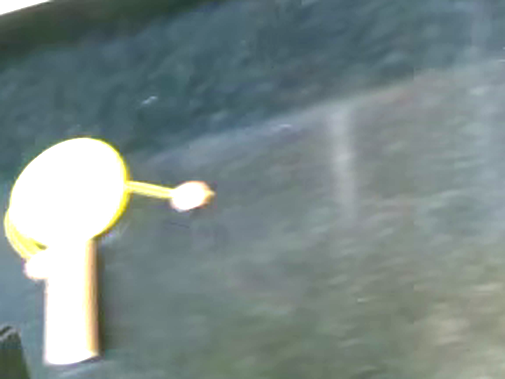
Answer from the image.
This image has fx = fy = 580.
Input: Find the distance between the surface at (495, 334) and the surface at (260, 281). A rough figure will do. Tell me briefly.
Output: They're about 10cm apart.
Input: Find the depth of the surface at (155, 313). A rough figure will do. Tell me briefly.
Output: The depth is 26cm.
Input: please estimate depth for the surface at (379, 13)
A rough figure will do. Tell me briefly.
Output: Roughly 29cm.
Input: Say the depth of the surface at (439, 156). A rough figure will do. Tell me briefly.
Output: Approximately 26cm.
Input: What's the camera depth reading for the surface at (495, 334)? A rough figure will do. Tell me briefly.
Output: Looks like 23cm.
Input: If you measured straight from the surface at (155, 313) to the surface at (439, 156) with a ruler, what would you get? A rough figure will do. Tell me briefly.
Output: ~14cm
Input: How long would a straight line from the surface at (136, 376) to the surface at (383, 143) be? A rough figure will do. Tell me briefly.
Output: About 15cm.
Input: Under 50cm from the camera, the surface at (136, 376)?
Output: Yes.
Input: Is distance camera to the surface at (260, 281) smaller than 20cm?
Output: No.
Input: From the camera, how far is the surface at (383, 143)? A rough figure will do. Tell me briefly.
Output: Depth: 26cm.
